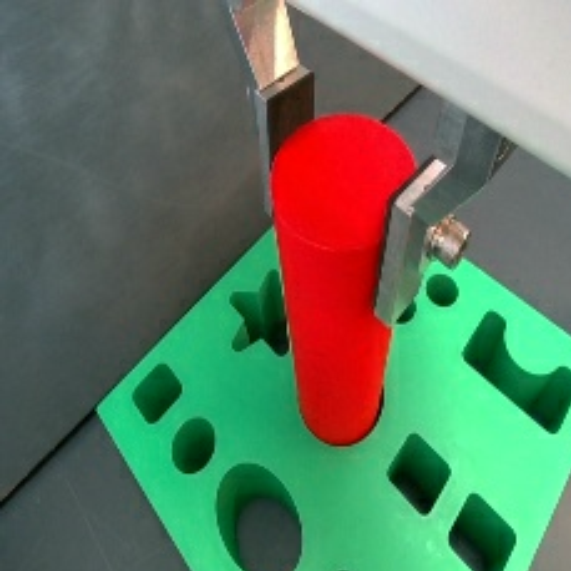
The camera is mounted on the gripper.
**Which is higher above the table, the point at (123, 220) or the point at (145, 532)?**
point at (123, 220)

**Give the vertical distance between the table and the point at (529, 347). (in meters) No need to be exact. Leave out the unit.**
0.05

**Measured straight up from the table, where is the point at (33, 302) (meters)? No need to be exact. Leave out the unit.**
0.06

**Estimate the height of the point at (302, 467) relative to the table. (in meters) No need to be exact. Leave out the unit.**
0.05

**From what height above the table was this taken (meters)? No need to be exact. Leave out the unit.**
0.26

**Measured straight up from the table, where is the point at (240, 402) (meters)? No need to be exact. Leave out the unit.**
0.05

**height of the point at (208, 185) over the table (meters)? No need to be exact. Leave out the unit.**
0.05

